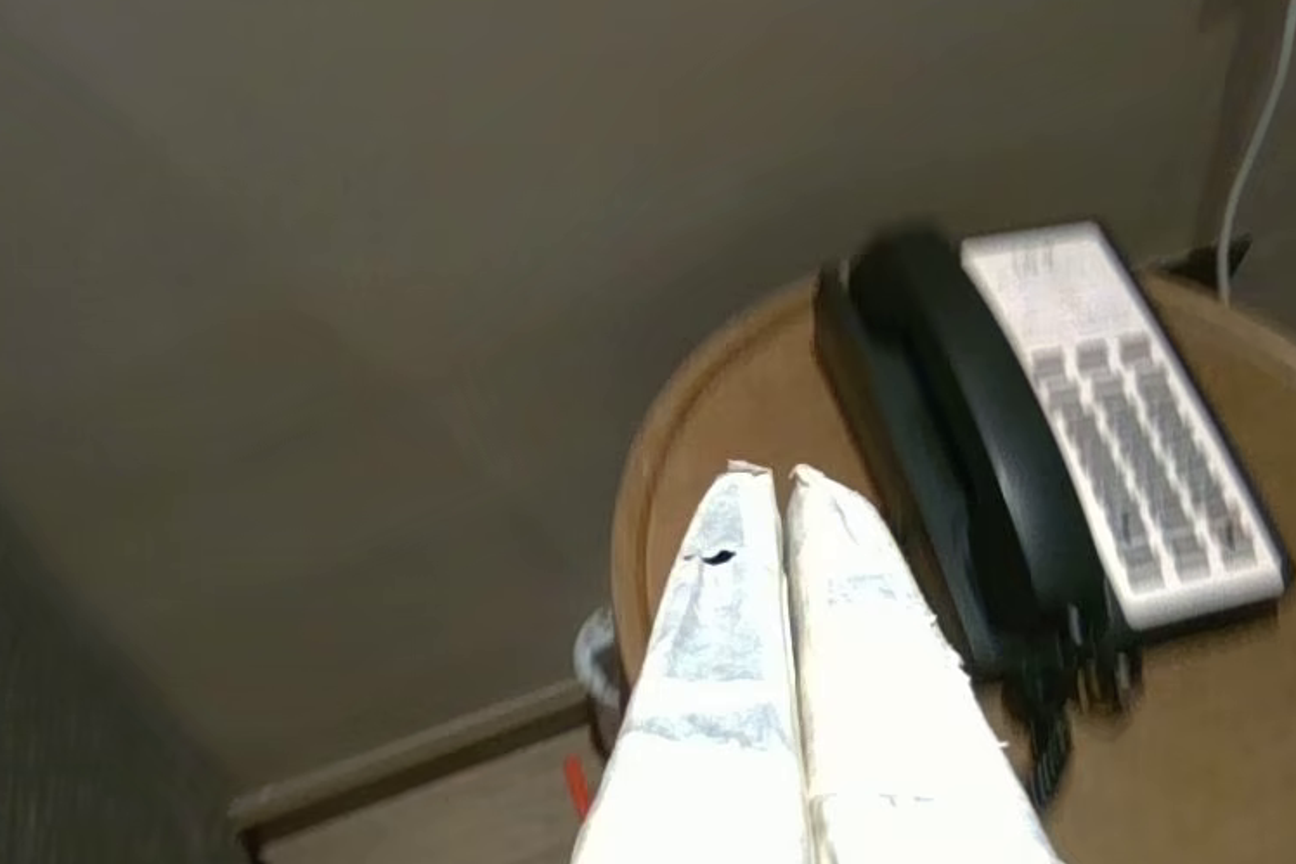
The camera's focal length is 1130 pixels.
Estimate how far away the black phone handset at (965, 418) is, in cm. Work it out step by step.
Real size ≈ 22.0 cm
Opposite edges: (898, 230), (1068, 702)
Apparent size = sqrt((1068 - 898)^2 + (702 - 230)^2) = 502 px
Depth = focal length * real size / apparent size = 1130 * 22.0 / 502 = 49.5 cm
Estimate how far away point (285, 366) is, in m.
0.628
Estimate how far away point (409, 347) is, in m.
0.655
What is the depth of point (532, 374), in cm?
71.5
